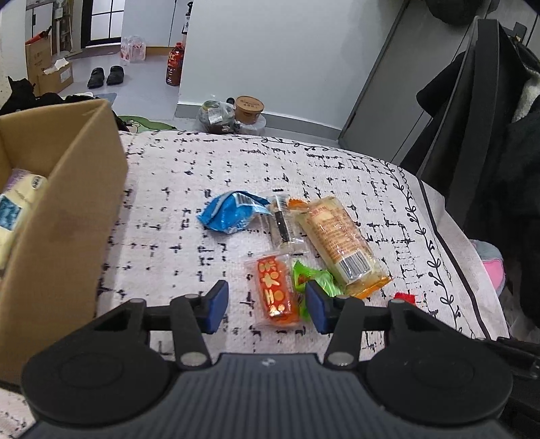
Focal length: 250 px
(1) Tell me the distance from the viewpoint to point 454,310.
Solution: Roughly 19.9 centimetres.
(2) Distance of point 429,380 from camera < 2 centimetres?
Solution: Nope.
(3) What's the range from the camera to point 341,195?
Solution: Roughly 27.7 centimetres.
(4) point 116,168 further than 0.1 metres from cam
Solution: Yep.
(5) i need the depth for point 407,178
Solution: Roughly 33.7 centimetres.
